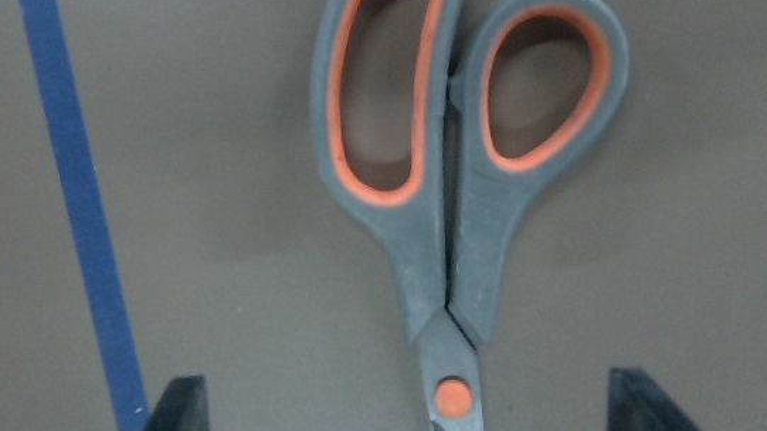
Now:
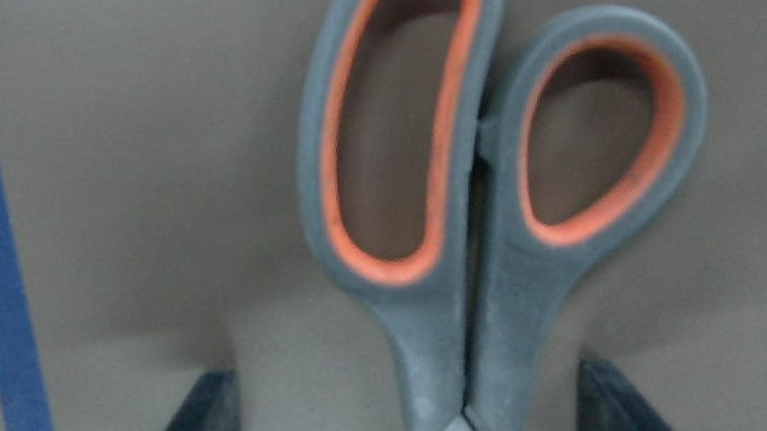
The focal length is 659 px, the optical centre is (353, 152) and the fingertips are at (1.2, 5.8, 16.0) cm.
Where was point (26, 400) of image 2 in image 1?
[109, 307]
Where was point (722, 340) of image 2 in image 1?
[657, 246]
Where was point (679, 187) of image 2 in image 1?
[609, 123]
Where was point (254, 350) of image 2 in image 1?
[282, 264]
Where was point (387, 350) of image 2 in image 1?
[384, 259]
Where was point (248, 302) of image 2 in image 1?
[276, 226]
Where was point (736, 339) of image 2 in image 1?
[669, 245]
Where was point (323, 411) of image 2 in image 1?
[338, 311]
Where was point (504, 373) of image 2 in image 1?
[476, 273]
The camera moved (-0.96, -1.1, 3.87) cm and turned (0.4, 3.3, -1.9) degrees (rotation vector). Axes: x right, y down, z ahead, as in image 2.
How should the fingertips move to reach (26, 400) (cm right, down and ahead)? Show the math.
Match in image 1: (109, 307)
Lens distortion: small
Without the rotation = (109, 307) rotated by (-0.4, -3.3, 1.9) degrees = (59, 307)
Shift in y = 307 - 400 = -93 px
Pixels from centre = 307 - 152 = 155 px
Depth = (focal length * move down - pixels from centre * move ahead) / shift = (659 * (-1.1) - 155 * 3.87) / (-93) = (-724.9 - 599.85) / (-93) = -1324.75 / (-93) = 14.2 cm
Right of the camera = (x - centre x) * depth / focal length = (26 - 353) * 14.2 / 659 = -7.0 cm
Down from the camera = (y - centre y) * depth / focal length = (400 - 152) * 14.2 / 659 = 5.3 cm
From the fingertips = (right, down, depth) - fingertips = (-7.0, 5.3, 14.2) - (1.2, 5.8, 16.0) = (-8.2, -0.5, -1.8) cm
Would closing now pinch that exact spot? no
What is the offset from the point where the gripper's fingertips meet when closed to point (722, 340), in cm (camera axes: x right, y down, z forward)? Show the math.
Match in image 1: (657, 246)
Lens distortion: small
Without the rotation = (657, 246) rotated by (-0.4, -3.3, 1.9) degrees = (609, 258)
Shift in x = 609 - 722 = -113 px
Pixels from centre = 609 - 353 = 256 px
Depth = (focal length * move right - pixels from centre * move ahead) / shift = (659 * (-0.96) - 256 * 3.87) / (-113) = (-632.64 - 990.72) / (-113) = -1623.36 / (-113) = 14.4 cm
Right of the camera = (x - centre x) * depth / focal length = (722 - 353) * 14.4 / 659 = 8.1 cm
Down from the camera = (y - centre y) * depth / focal length = (340 - 152) * 14.4 / 659 = 4.1 cm
From the fingertips = (right, down, depth) - fingertips = (8.1, 4.1, 14.4) - (1.2, 5.8, 16.0) = (6.9, -1.7, -1.6) cm
Would closing now pinch that exact spot? no
